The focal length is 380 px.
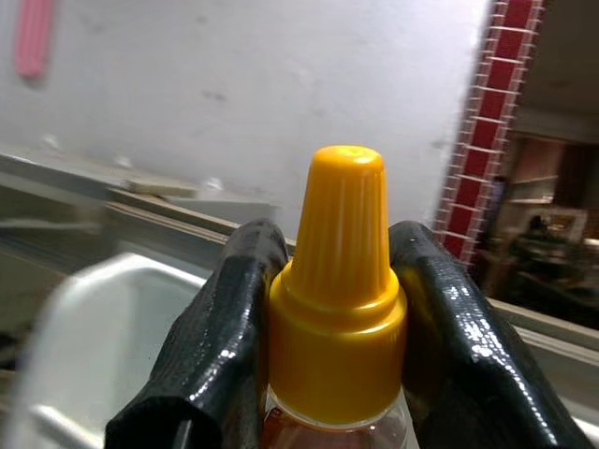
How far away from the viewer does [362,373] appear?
0.068 meters

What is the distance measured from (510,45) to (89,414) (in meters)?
0.782

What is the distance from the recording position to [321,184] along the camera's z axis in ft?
0.218

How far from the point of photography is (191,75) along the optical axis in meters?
0.829

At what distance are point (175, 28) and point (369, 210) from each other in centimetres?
92.5

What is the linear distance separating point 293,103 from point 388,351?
0.776 meters

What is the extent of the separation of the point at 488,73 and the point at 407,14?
20.6 centimetres

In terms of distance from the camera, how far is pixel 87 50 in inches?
34.54

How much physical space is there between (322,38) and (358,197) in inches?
32.12

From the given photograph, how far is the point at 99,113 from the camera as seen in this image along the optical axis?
875 mm

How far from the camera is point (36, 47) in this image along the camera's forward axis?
0.912m

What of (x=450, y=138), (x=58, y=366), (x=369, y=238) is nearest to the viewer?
(x=369, y=238)

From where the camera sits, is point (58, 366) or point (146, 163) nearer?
point (58, 366)

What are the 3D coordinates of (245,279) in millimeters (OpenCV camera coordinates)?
(-10, 11, 70)

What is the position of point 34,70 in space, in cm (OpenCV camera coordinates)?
(-65.7, -37.1, 91.7)

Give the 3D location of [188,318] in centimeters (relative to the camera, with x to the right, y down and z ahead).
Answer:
(-1.9, 1.7, 6.3)

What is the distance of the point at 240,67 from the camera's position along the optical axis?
31.97 inches

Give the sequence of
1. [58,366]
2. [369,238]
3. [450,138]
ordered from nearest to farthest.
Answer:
[369,238], [58,366], [450,138]

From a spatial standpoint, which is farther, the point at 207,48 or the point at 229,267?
the point at 207,48

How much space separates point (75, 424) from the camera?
0.233 metres

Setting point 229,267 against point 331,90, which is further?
point 331,90

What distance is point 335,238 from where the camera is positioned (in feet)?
0.213

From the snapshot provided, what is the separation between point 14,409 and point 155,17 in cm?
86.0
